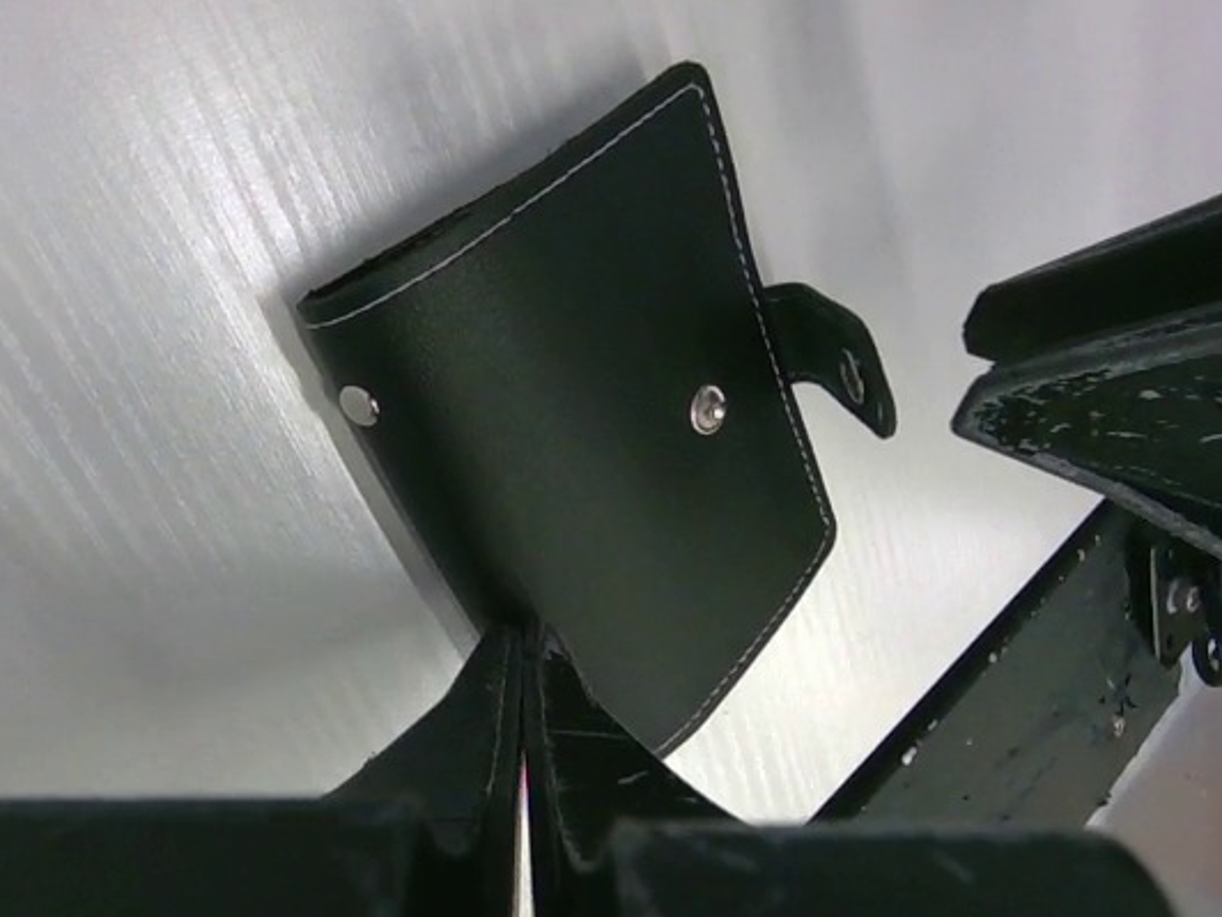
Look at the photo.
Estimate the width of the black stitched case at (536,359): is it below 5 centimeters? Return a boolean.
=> false
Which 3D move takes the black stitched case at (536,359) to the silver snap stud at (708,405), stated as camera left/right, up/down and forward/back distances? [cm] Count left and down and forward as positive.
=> [-3.2, 0.4, 2.4]
